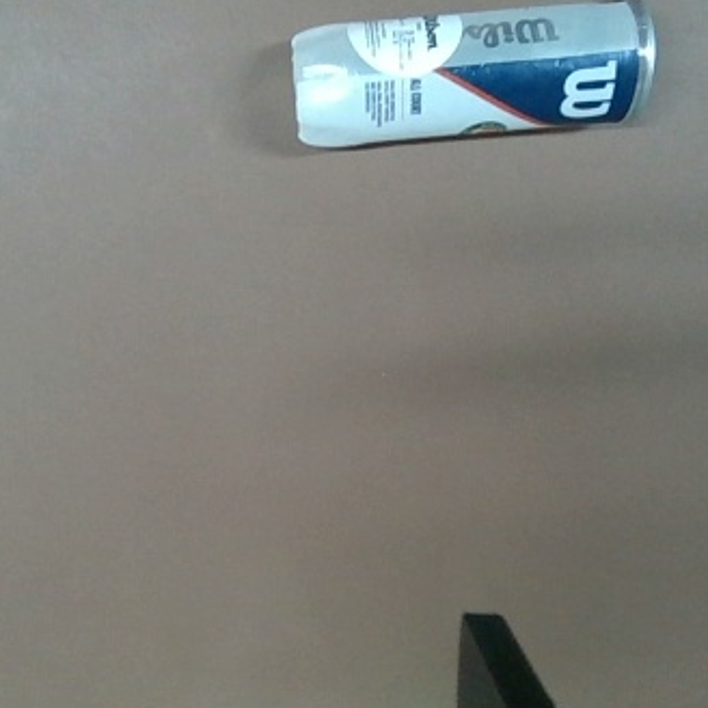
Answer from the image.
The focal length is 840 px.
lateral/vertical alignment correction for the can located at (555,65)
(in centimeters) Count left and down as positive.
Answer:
-18.1, -19.8
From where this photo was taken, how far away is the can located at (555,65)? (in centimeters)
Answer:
49.7
